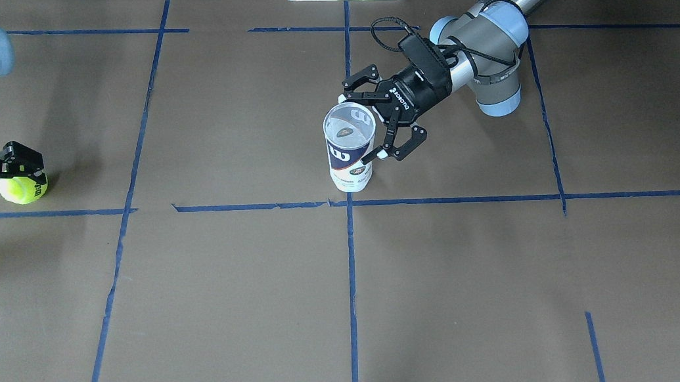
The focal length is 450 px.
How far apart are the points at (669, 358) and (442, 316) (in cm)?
38.1
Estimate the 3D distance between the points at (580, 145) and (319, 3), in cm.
63.7
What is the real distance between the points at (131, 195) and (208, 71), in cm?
28.5
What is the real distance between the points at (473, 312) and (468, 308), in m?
0.009
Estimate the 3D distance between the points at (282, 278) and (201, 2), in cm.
63.9
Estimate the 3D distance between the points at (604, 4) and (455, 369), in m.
0.868
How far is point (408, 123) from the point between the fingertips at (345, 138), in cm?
9.8
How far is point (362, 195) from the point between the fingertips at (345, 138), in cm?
18.4
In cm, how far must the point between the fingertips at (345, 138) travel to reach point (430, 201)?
24.1
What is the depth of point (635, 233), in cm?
83.9
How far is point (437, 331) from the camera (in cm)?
75.1
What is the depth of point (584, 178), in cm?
87.9
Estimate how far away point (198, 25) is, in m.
0.978
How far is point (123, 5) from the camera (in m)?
0.996
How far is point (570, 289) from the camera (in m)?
0.786
